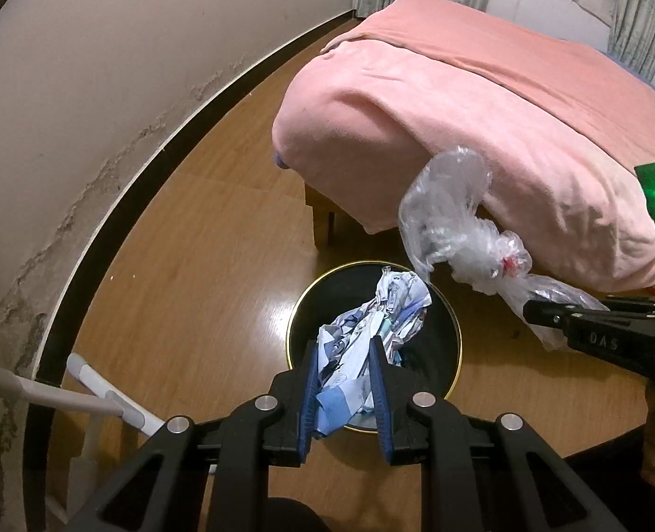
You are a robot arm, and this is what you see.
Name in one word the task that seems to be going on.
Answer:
Tidying
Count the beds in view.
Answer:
One bed
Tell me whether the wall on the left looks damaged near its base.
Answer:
Yes, the wall's surface looks cracked and worn near its base.
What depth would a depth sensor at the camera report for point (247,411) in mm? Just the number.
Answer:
69
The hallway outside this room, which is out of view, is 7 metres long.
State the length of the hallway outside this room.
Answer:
The hallway is 7 metres long.
